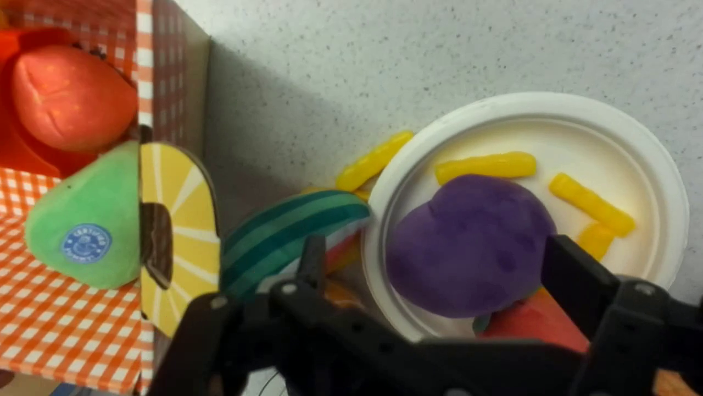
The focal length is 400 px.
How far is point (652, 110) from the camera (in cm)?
21.4
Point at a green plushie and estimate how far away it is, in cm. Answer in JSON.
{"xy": [81, 227], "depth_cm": 19.6}
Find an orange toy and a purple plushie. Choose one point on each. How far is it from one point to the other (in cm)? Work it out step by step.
Orange toy: pixel (74, 98), depth ≈ 18.7 cm
Purple plushie: pixel (464, 252), depth ≈ 18.9 cm
Offset in the image plane ≈ 19.5 cm
Depth offset = 18.9 - 18.7 = 0.2 cm
Distance = sqrt(offset in the image plane^2 + depth offset^2) = sqrt(19.5^2 + 0.2^2) = 19.5 cm
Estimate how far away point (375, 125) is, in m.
0.231
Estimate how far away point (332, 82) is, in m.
0.224
